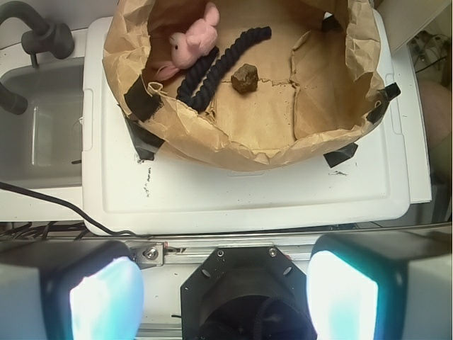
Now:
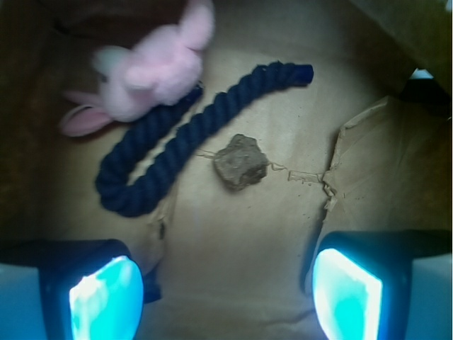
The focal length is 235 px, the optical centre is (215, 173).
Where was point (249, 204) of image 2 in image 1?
[254, 101]
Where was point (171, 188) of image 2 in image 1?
[213, 97]
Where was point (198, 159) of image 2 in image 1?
[223, 84]
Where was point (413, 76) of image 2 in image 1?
[324, 17]
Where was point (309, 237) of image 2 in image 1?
[291, 113]
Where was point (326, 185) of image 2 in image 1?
[292, 82]
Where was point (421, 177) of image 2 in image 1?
[343, 65]
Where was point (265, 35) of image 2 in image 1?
[243, 18]
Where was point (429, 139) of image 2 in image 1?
[341, 45]
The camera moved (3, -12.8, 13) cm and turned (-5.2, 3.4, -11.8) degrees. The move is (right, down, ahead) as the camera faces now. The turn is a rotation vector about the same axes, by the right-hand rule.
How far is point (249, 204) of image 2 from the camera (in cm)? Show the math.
Match in image 1: (254, 101)
Lens distortion: small
Corrected for the turn = (254, 101) rotated by (5.2, -3.4, 11.8) degrees = (257, 86)
Disparity in y = 86 - 204 = -118 px
Pixels from centre = 86 - 173 = -87 px
Depth = (focal length × move down - pixels from centre × move ahead) / disparity = (235 × (-12.8) - (-87) × 13) / (-118) = (-3008 - (-1131)) / (-118) = -1877 / (-118) = 15.9 cm
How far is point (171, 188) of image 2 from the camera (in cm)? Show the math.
Match in image 1: (213, 97)
Lens distortion: small
Corrected for the turn = (213, 97) rotated by (5.2, -3.4, 11.8) degrees = (217, 73)
Disparity in y = 73 - 188 = -115 px
Pixels from centre = 73 - 173 = -100 px
Depth = (focal length × move down - pixels from centre × move ahead) / disparity = (235 × (-12.8) - (-100) × 13) / (-115) = (-3008 - (-1300)) / (-115) = -1708 / (-115) = 14.9 cm
